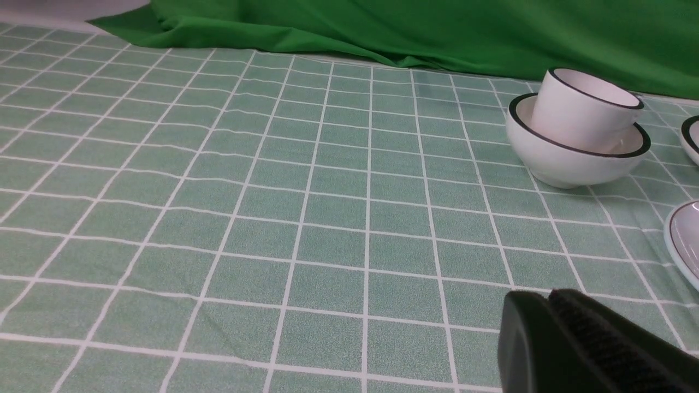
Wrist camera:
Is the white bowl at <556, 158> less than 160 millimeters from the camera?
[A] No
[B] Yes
A
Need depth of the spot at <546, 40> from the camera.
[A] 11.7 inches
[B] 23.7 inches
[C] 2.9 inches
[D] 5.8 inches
B
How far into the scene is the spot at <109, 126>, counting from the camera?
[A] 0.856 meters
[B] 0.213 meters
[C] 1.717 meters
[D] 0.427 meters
D
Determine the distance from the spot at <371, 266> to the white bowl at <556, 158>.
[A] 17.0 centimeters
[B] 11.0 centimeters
A
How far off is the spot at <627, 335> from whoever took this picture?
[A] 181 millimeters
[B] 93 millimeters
B
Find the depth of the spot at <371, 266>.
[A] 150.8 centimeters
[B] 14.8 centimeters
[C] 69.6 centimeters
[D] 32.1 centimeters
D
